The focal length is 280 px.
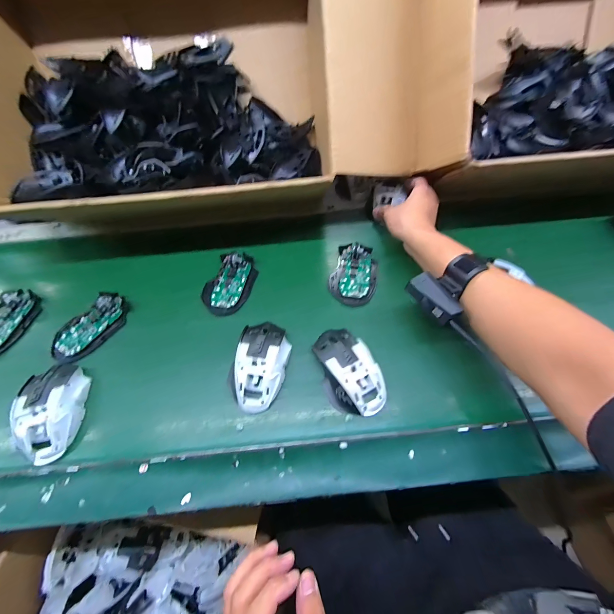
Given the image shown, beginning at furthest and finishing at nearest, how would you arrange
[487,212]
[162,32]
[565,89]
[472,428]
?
1. [487,212]
2. [162,32]
3. [565,89]
4. [472,428]

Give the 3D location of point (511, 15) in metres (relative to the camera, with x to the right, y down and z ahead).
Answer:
(0.360, -0.513, 0.493)

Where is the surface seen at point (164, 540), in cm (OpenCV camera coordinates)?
(-24.6, 40.4, 48.6)

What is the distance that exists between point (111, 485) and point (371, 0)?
0.666 m

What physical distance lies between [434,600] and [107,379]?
1.773ft

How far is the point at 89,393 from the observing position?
36.3 centimetres

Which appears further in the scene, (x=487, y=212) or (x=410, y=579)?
(x=487, y=212)

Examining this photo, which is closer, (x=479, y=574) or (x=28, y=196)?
(x=479, y=574)

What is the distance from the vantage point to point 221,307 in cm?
42.1

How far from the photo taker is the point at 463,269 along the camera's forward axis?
13.62 inches

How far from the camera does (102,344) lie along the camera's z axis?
39.8 cm

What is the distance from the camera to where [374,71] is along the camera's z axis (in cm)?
39.6

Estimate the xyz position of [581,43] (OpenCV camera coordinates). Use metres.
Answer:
(0.514, -0.494, 0.525)

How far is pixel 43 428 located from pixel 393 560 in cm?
50.8

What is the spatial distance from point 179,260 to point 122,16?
0.498 m

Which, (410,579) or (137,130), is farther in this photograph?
(137,130)

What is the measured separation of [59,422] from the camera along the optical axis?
326mm

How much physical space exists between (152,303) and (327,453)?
14.51 inches

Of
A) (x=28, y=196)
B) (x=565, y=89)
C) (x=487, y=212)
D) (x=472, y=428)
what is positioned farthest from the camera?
(x=487, y=212)

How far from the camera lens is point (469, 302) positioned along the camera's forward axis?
347 mm

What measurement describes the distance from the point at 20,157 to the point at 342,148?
0.507 metres

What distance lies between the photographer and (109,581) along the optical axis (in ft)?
1.453

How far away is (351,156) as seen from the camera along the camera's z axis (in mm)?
392
